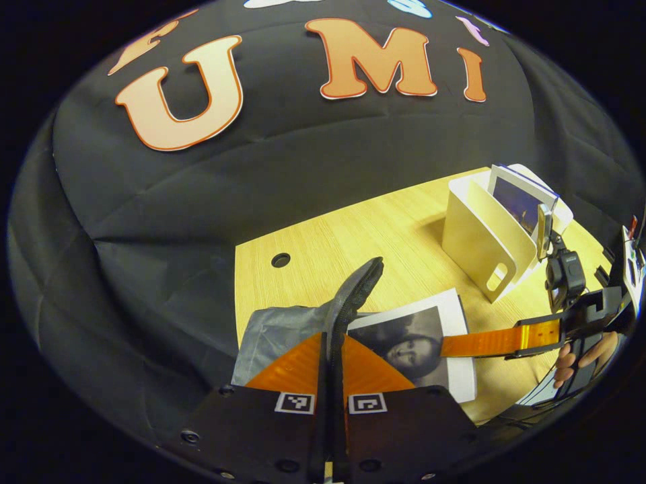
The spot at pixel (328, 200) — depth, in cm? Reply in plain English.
Close to 68.2 cm.
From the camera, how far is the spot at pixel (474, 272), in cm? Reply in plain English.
About 39.5 cm from the camera.
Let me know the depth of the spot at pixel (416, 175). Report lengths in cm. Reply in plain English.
That's 71.0 cm.
